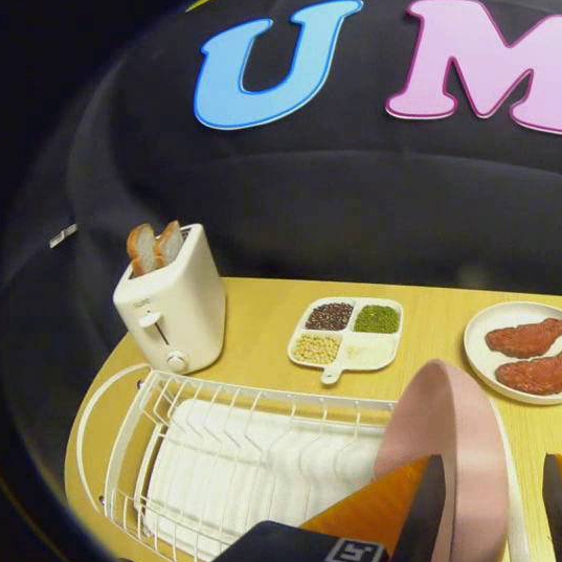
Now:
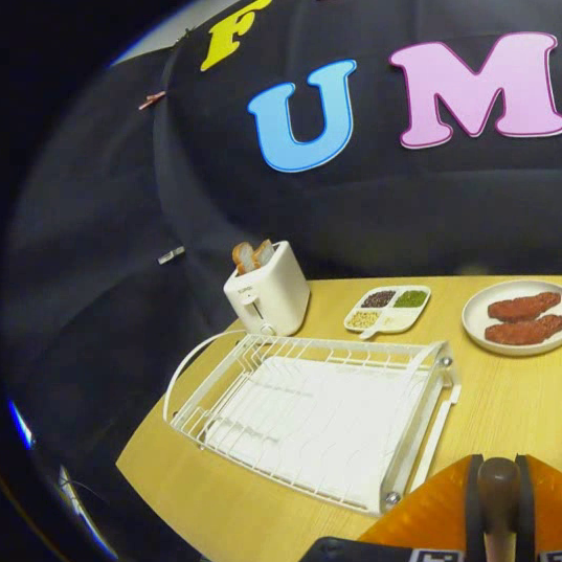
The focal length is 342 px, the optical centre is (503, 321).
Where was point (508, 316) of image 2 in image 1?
[515, 350]
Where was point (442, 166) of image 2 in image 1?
[429, 147]
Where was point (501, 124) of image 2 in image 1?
[518, 109]
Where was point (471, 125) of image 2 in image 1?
[482, 103]
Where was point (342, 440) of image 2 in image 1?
hidden
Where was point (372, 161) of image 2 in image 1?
[338, 127]
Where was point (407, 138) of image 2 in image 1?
[396, 104]
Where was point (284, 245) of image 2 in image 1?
[196, 230]
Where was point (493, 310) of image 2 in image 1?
[495, 340]
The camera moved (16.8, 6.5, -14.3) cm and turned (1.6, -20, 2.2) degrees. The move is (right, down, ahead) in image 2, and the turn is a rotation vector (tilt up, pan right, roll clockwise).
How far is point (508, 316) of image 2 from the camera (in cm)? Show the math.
Match in image 1: (515, 350)
Lens distortion: small
Without the rotation = (515, 350) rotated by (-1.6, 20, -2.2) degrees = (643, 359)
Disparity in x = 643 - 508 = 135 px
Pixels from centre = 643 - 503 = 140 px
Depth = (focal length * move right - pixels from centre * move ahead) / disparity = (342 * 16.8 - 140 * (-14.3)) / 135 = (5745.6 - (-2002)) / 135 = 7747.6 / 135 = 57.4 cm
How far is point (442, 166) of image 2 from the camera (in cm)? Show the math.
Match in image 1: (429, 147)
Lens distortion: too large to triangulate
Estimated depth ≈ 63.8 cm
